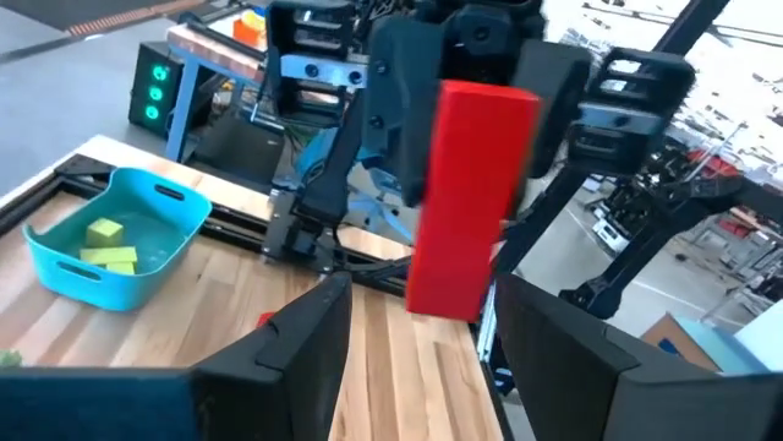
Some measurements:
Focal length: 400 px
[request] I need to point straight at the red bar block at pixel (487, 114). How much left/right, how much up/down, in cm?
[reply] Right by 1.5 cm; up by 4.7 cm.
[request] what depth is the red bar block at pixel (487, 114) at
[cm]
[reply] Approx. 10.7 cm.
